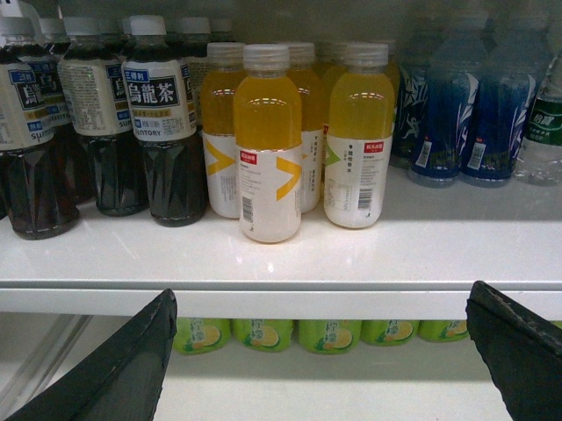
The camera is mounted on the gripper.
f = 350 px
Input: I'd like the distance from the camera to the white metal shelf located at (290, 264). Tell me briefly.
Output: 33.0 centimetres, roughly.
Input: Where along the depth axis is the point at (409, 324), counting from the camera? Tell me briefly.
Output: Maybe 49.4 centimetres.
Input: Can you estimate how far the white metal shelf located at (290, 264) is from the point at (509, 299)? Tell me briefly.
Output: Straight line: 25.1 centimetres.
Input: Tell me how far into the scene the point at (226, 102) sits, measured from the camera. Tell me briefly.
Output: Around 33.7 centimetres.
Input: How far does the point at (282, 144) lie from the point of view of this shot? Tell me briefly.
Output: Somewhere near 31.2 centimetres.
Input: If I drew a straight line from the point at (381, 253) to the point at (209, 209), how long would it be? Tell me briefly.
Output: Somewhere around 20.6 centimetres.
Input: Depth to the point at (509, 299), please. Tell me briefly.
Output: Looks like 8.6 centimetres.
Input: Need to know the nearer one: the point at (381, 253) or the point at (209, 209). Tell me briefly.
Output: The point at (381, 253) is closer.
